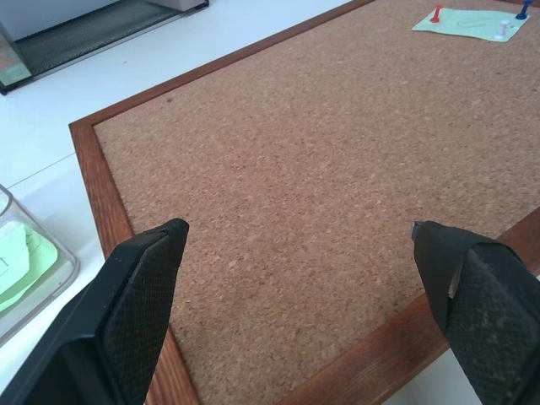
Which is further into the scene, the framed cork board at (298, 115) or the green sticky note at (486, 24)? Comparing the green sticky note at (486, 24) and the framed cork board at (298, 115), the more distant object is the green sticky note.
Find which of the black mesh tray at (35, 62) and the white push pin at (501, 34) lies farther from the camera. Of the two, the black mesh tray at (35, 62) and the white push pin at (501, 34), the farther is the black mesh tray.
